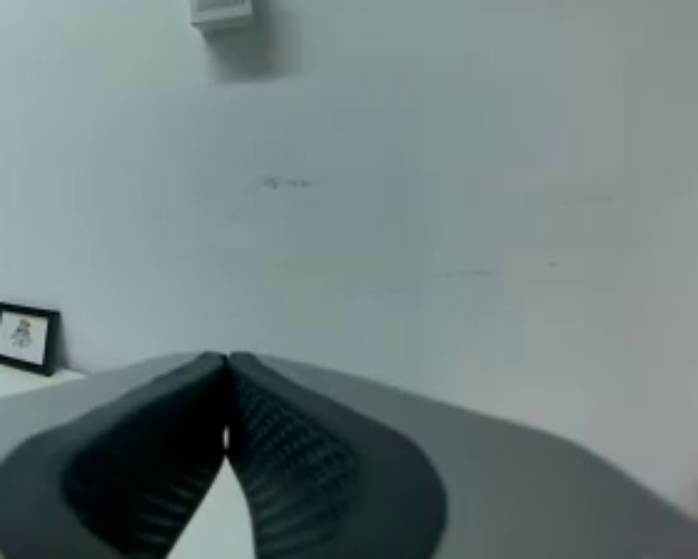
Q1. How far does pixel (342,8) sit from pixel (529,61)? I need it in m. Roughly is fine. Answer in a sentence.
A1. Measured in 3D, the distance from pixel (529,61) to pixel (342,8) is 0.27 m.

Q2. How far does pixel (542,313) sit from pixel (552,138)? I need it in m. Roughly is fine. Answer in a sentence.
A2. Measured in 3D, the distance from pixel (552,138) to pixel (542,313) is 0.25 m.

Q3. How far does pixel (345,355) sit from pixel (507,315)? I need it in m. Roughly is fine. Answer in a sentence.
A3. Measured in 3D, the distance from pixel (507,315) to pixel (345,355) is 0.24 m.

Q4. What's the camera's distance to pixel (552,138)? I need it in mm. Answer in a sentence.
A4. The range from the camera to pixel (552,138) is 506 mm.

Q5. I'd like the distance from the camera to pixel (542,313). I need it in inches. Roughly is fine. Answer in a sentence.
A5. The depth of pixel (542,313) is 23 in.

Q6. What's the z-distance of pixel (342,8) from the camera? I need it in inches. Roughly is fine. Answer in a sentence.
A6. From the viewpoint of this photo, pixel (342,8) is 17 in away.

